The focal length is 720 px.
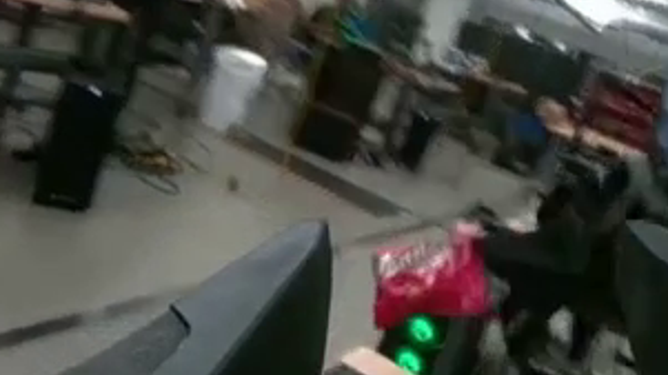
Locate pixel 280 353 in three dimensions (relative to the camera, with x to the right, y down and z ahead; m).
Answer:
(-0.005, 0.018, 0.080)

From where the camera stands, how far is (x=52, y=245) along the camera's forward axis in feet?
9.867

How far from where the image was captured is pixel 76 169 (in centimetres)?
336.7

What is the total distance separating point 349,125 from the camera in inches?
214.42

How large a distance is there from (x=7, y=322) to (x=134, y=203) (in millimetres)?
1361

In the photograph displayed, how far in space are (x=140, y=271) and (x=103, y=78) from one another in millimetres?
1007

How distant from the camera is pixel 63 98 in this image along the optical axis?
10.747ft

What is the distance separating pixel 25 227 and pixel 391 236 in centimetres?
210.6

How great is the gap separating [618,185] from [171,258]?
2908 mm

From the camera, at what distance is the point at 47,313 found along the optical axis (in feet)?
8.314

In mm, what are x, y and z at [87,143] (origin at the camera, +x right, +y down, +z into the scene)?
(-1084, -206, 3339)

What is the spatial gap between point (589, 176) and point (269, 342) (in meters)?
0.505

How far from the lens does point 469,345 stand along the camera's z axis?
211.8 centimetres

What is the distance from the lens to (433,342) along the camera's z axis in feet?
7.236

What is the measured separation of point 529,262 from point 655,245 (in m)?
0.439

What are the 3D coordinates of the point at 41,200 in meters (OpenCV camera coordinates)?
(-1.297, 0.051, 3.396)

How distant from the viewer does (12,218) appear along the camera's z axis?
3.133 m

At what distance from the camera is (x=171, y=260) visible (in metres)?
3.243
